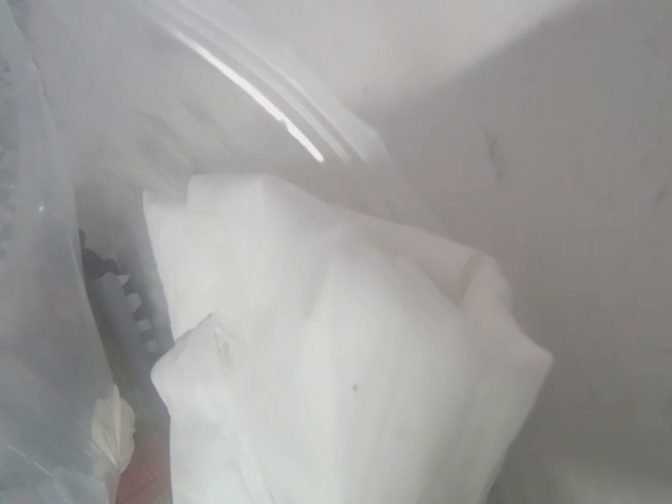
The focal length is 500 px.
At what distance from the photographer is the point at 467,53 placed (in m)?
0.100

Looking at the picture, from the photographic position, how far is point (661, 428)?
3.53 inches

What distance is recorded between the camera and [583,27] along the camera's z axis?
0.084 meters

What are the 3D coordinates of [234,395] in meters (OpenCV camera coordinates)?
(-0.028, 0.037, 0.138)

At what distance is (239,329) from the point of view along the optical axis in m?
0.134

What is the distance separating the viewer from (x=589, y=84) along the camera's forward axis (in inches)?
3.36

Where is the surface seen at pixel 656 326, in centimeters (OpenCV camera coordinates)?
(5.5, 1.2, 8.7)

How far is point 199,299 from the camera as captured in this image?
0.494 feet

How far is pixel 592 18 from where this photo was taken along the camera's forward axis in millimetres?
83

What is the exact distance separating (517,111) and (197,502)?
14.3 cm

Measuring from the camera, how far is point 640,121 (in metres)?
0.081

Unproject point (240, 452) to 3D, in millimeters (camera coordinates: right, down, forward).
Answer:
(-27, 53, 140)

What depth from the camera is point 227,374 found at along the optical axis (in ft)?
0.462
